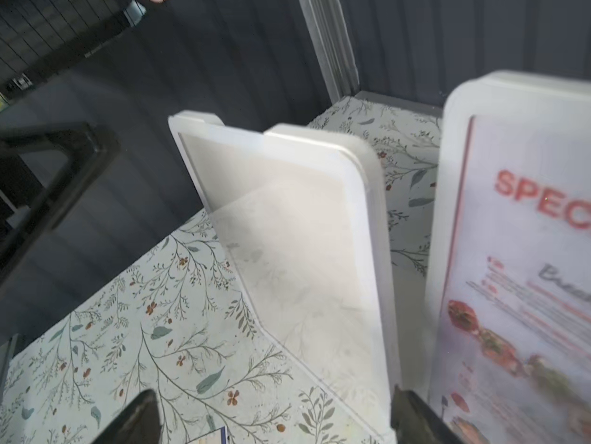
In the tool frame, what is the left/right and up/down move toward the lavender menu at pixel (579, 292) (inches)? No need to be exact.
=> Right 4in, up 1in
What's the distance from my viewpoint to the lavender menu at pixel (579, 292) (inches)? No need to be exact.
=> About 4in
